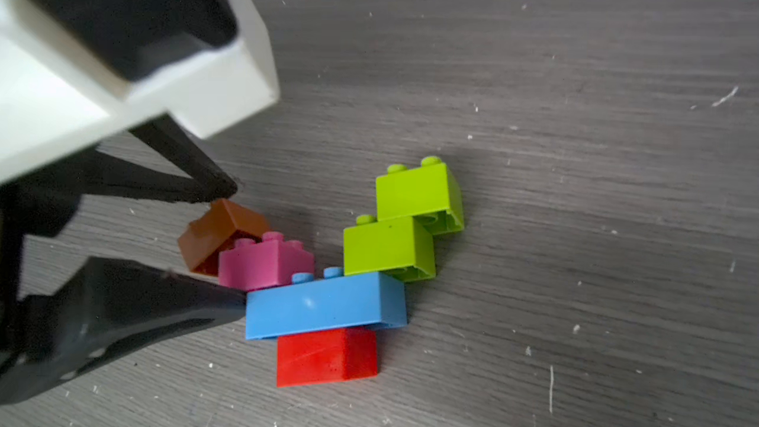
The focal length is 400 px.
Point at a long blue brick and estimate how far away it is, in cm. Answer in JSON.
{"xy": [325, 307], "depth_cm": 16.3}
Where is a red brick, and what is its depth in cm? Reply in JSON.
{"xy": [325, 359], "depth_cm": 16.2}
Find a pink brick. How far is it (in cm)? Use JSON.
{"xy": [264, 262], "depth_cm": 17.8}
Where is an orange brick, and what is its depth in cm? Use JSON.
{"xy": [218, 232], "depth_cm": 18.6}
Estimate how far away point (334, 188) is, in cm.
21.5
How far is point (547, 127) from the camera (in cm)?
18.7
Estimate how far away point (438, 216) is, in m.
0.173
